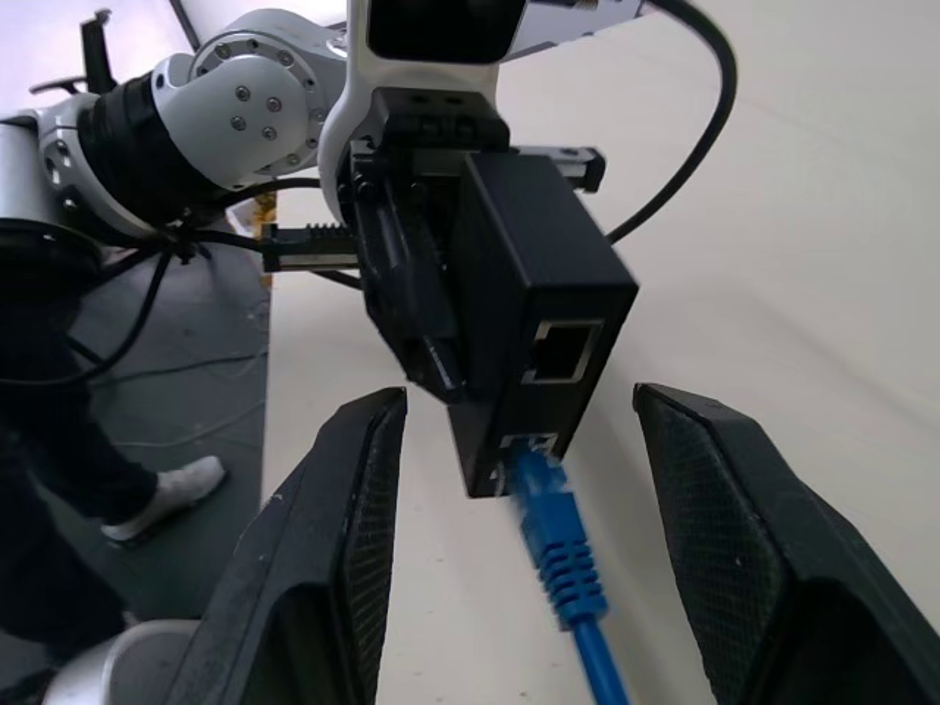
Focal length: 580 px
> Give me a length estimate for the small black box. (in millimetres)
58 millimetres
> How far into the scene is the small black box, counting from the camera (millimetres)?
88 millimetres
